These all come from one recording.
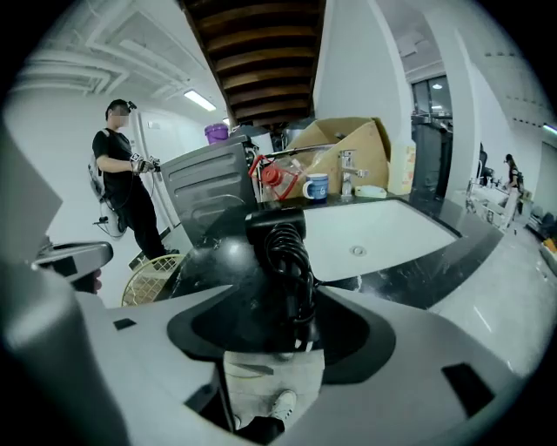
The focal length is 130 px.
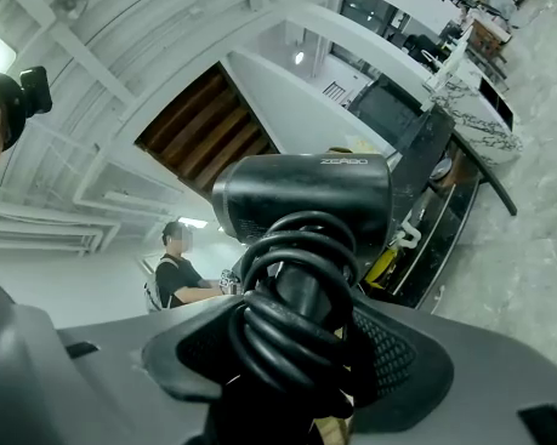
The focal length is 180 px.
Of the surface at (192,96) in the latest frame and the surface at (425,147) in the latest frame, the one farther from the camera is the surface at (192,96) in the latest frame.
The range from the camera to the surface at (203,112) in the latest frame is 187.4 centimeters.
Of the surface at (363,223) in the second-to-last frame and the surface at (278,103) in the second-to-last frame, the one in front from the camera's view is the surface at (363,223) in the second-to-last frame.
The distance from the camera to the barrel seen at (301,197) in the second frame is 10.6 centimeters.
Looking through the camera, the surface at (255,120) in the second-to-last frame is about 196.0 centimeters away.
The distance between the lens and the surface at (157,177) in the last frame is 215.3 centimeters.
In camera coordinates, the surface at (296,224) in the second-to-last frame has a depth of 23.5 centimeters.
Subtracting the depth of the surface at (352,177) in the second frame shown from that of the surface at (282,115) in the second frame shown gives 187.3 centimeters.
